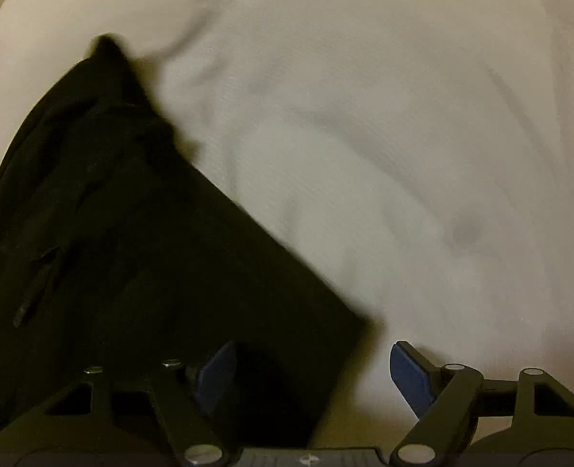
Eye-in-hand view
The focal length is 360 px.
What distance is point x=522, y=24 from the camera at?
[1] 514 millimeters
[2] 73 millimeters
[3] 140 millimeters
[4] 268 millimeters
3
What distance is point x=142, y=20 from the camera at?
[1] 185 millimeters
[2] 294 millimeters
2
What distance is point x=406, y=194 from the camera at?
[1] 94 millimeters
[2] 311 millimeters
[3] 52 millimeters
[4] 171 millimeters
4
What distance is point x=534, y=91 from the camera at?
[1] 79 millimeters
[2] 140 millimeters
2
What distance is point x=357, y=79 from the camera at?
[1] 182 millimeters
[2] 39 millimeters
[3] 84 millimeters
1
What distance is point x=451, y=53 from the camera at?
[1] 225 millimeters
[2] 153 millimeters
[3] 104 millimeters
2
